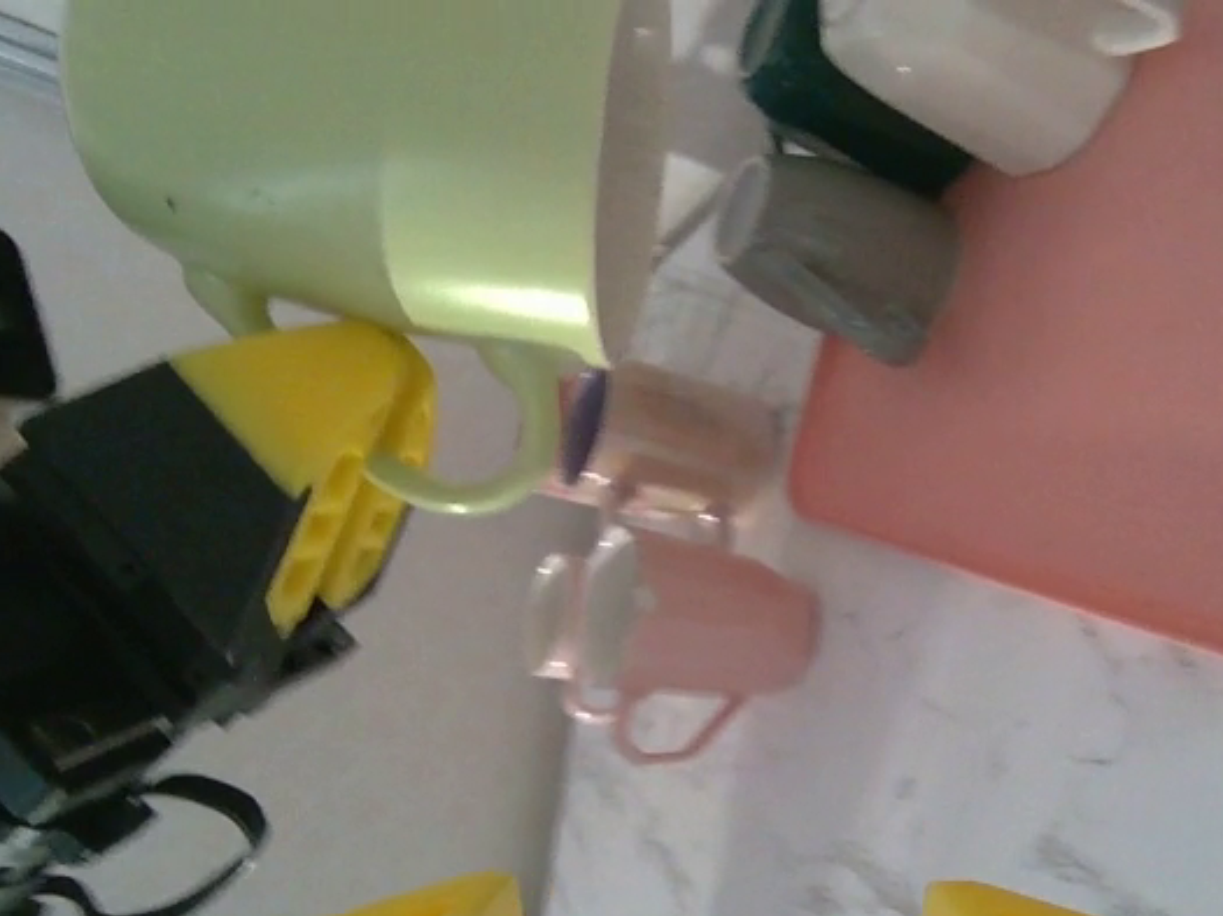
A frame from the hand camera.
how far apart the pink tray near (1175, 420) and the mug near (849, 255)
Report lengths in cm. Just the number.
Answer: 17.6
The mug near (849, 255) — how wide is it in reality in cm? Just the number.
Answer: 7.4
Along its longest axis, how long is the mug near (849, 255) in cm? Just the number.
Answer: 11.9
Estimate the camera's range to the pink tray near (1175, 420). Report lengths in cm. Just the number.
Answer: 31.6
